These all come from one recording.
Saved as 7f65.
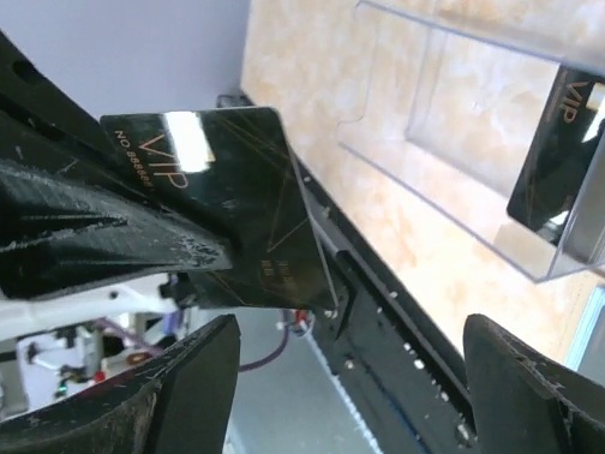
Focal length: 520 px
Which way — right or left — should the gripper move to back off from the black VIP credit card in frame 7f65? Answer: left
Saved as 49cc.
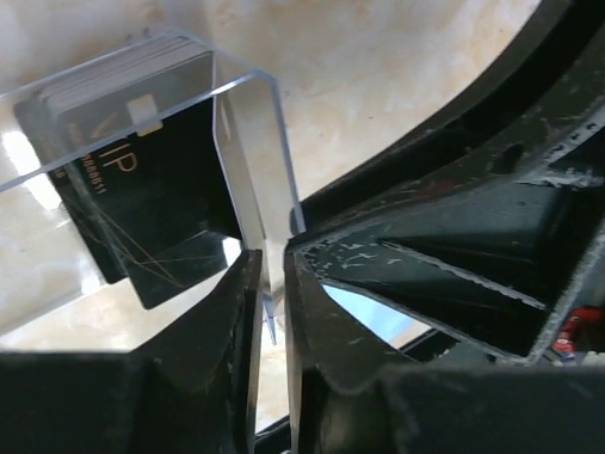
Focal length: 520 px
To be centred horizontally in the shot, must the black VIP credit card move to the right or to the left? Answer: right
